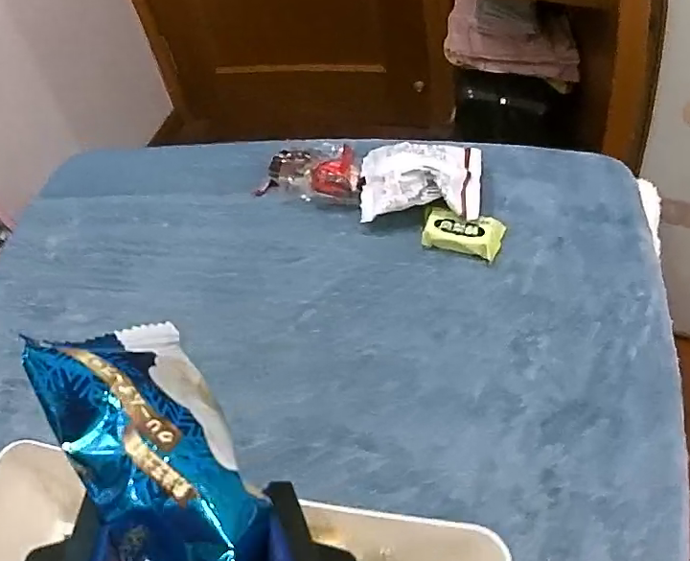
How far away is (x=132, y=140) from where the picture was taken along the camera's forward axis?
5.414 feet

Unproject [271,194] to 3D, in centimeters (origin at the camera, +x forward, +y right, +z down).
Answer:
(57.5, -7.0, -8.5)

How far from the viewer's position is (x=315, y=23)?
1.553 meters

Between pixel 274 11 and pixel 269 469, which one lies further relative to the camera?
pixel 274 11

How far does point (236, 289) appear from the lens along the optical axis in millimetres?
499

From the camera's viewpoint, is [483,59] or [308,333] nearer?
[308,333]

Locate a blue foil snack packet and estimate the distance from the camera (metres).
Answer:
[159,481], 0.102 metres

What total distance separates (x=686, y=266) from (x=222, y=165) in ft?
3.104

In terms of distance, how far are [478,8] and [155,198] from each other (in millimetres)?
926

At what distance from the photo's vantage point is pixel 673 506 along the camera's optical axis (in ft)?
1.110

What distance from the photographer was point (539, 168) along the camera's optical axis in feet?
1.843

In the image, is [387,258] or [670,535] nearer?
[670,535]

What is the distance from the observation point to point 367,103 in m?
1.713

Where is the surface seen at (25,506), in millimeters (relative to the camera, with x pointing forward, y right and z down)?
(333, -212, 154)

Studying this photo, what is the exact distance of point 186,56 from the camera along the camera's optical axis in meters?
1.707

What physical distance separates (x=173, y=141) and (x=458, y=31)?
1.039 meters

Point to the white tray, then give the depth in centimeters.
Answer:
(494,558), 26.7 centimeters

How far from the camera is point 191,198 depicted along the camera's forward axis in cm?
58.5

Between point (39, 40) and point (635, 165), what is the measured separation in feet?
4.323
